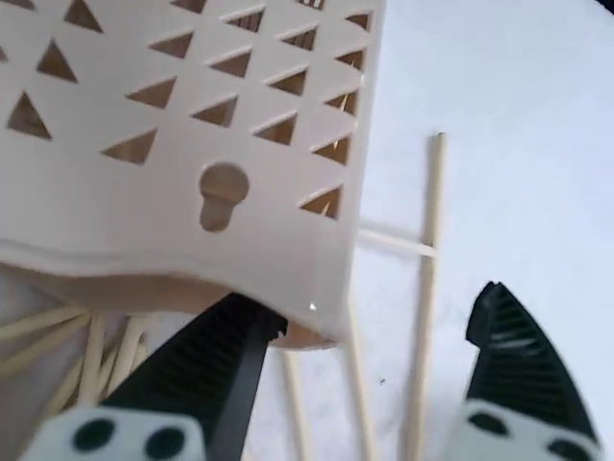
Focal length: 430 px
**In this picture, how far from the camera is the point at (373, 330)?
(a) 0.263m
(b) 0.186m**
(b) 0.186m

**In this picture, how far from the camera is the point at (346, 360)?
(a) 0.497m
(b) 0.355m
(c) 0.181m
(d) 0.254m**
(c) 0.181m

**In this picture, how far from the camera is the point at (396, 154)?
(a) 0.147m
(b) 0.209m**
(b) 0.209m

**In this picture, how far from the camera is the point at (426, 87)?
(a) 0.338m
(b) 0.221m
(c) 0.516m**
(b) 0.221m

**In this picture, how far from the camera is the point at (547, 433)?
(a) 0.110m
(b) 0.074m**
(b) 0.074m

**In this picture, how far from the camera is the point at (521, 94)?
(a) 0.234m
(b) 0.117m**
(a) 0.234m

